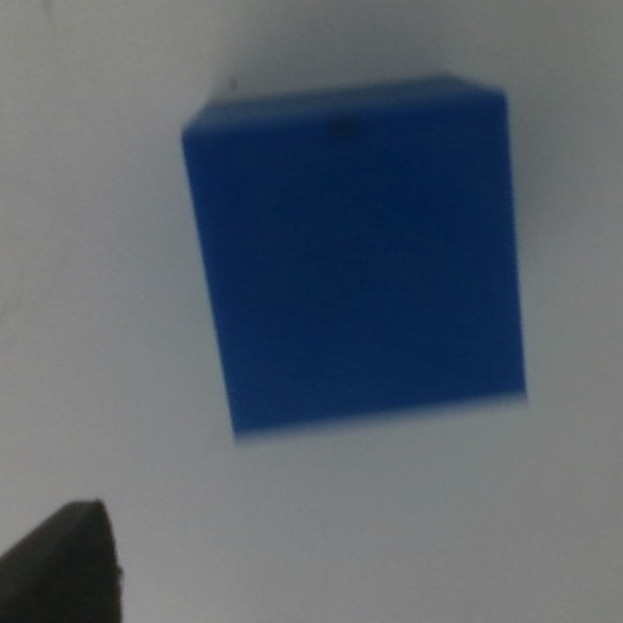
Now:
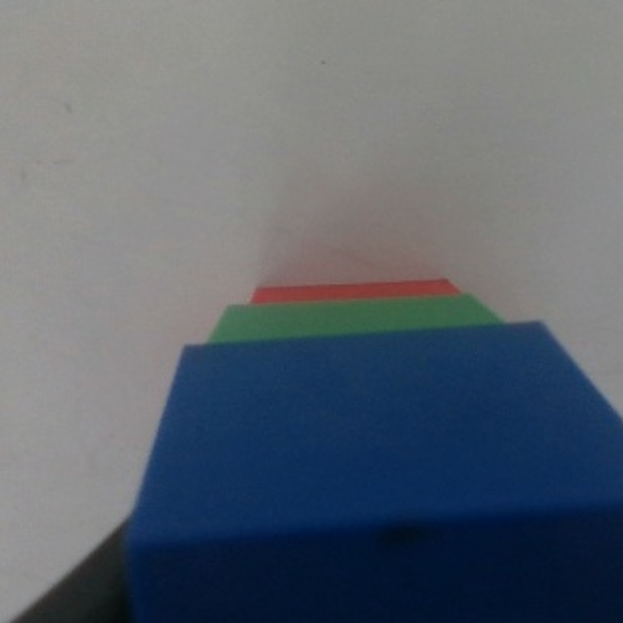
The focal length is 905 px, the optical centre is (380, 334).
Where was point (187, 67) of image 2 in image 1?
out of view
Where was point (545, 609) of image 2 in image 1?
moved
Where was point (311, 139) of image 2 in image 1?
out of view
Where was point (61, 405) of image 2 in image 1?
out of view
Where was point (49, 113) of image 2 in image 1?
out of view
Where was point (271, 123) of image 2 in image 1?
out of view
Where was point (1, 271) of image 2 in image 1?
out of view
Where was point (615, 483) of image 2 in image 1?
on the gripper
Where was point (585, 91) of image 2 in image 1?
out of view
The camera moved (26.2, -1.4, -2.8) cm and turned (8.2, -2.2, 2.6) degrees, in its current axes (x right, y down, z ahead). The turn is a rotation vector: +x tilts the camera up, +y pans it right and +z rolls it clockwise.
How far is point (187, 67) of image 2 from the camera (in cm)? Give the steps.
Match in image 1: out of view, so can't triangulate
Estimated depth ~ 22.0 cm
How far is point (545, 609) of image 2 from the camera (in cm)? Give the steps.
Match in image 1: it moved, so can't triangulate
Estimated depth ~ 9.4 cm
